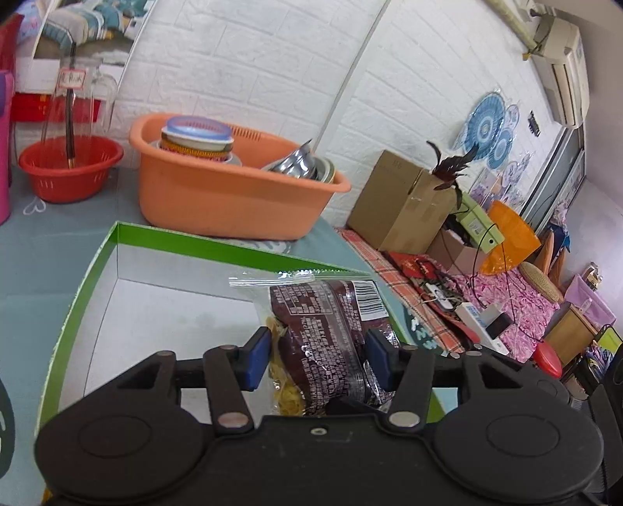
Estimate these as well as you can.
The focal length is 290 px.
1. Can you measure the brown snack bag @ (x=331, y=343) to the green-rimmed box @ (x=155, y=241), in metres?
The segment joining the brown snack bag @ (x=331, y=343) and the green-rimmed box @ (x=155, y=241) has a length of 0.19 m.
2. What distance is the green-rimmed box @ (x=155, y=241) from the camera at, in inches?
Relative to the camera, the green-rimmed box @ (x=155, y=241) sits at a depth of 9 in.
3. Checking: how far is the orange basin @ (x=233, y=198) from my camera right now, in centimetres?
Measured from the camera, the orange basin @ (x=233, y=198) is 33 cm away.
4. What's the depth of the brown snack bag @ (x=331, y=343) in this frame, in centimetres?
The z-distance from the camera to the brown snack bag @ (x=331, y=343) is 14 cm.
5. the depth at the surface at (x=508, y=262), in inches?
The distance from the camera to the surface at (x=508, y=262) is 42 in.
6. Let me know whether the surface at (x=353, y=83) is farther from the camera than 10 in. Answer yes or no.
Yes
